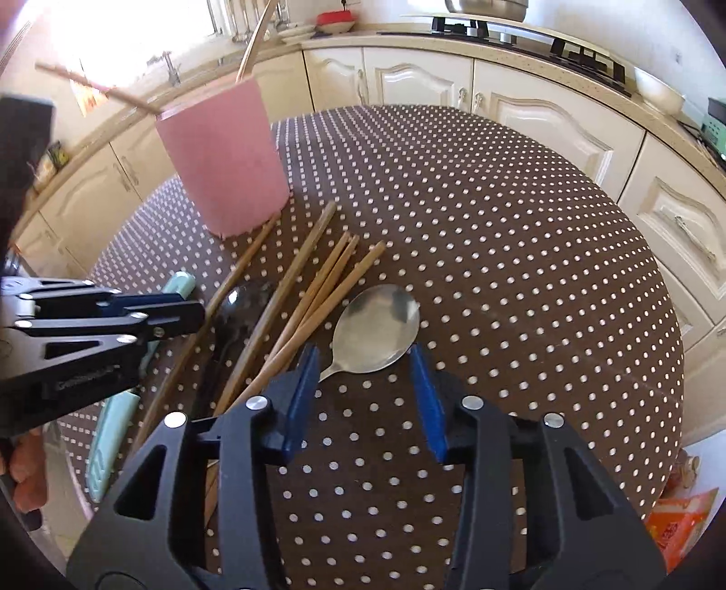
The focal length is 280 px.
(1) Compare the spot at (306, 127) with the metal spoon @ (376, 327): which one is closer to the camera? Tell me briefly.
Solution: the metal spoon @ (376, 327)
(2) I need to know: is the spot at (499, 104) nearer the camera than the spot at (242, 462) is? Reply YES or NO.
Solution: NO
(3) Estimate the camera's range to the dotted bench @ (521, 236). Give it in cm. Tell me briefly.
Solution: Approximately 17.4 centimeters.
